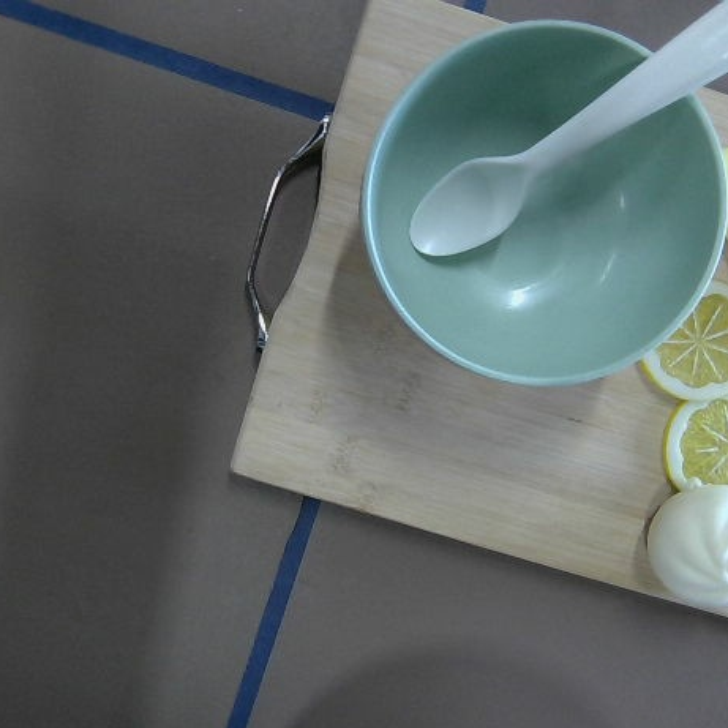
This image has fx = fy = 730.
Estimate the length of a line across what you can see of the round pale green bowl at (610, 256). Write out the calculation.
Physical size: about 13.5 cm
Edges: (417, 81), (673, 329)
Size in the image = sqrt((673 - 417)^2 + (329 - 81)^2) = 356 px
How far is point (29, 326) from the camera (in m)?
0.350
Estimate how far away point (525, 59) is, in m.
0.283
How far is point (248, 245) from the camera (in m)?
0.351
